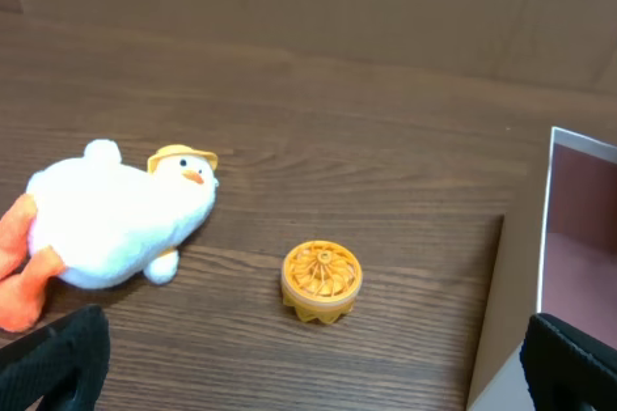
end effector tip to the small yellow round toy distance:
18.2 cm
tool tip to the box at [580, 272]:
29.8 cm
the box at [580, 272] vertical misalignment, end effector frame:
13.1 cm down
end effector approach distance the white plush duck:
13.1 cm
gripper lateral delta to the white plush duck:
12.0 cm left
